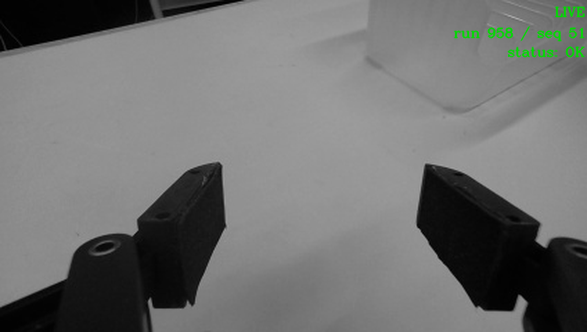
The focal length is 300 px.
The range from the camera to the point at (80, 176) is 23.4 centimetres.
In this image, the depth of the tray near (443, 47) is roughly 29.8 centimetres.
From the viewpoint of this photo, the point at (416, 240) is 23.2 centimetres away.
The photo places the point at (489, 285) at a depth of 7.2 centimetres.
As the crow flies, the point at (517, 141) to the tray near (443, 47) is 12.0 centimetres.
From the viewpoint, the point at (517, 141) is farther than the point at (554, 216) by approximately 5.4 centimetres.
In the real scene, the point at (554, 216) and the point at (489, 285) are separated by 24.1 centimetres, point to point.
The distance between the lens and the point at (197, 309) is 18.8 centimetres.
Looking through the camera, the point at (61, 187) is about 21.7 centimetres away.
